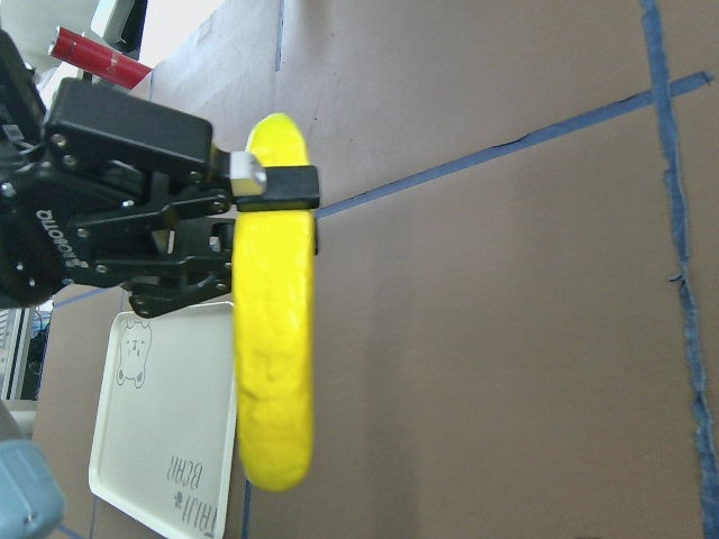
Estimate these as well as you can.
(1) Give me the range from the camera to the surface at 315,449. Don't use digits.
Solution: four hundred sixty-six millimetres
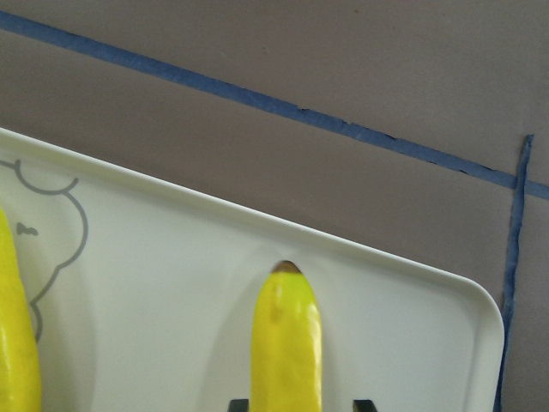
(2) Give me the range from the camera to the surface at 39,255. Don't use digits.
Solution: two hundred three millimetres
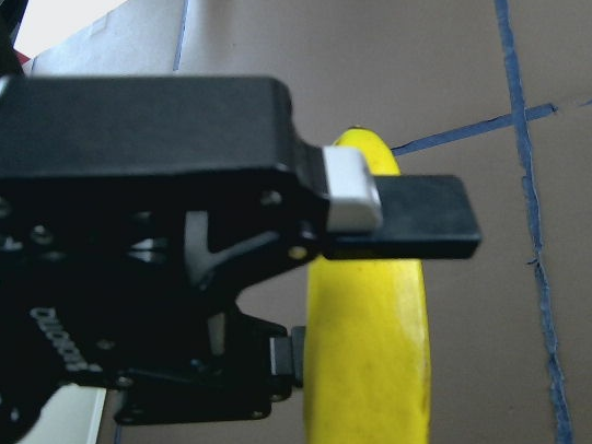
(3) Give me the range from the camera to the surface at 378,352. Don't use digits.
Solution: one hundred twenty millimetres
